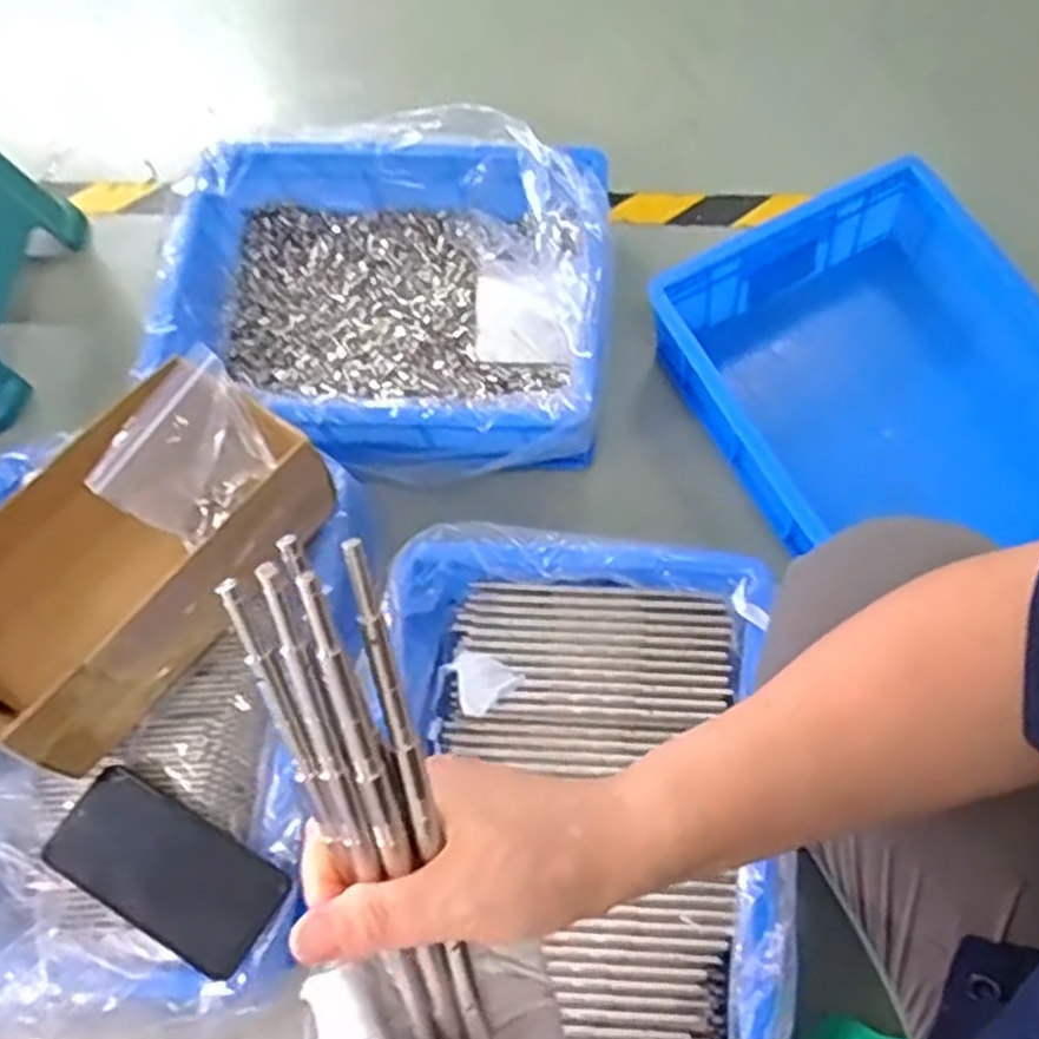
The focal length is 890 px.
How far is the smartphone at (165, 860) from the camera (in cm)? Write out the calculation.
Edge pixels: (73, 807), (260, 936)
True size parallel to the image plane ≈ 16.3 cm
Apparent size = √((260 − 73)² + (936 − 807)²) = 227 px
Distance = focal length × true size ÷ apparent size = 890 × 16.3 ÷ 227 = 63.9 cm
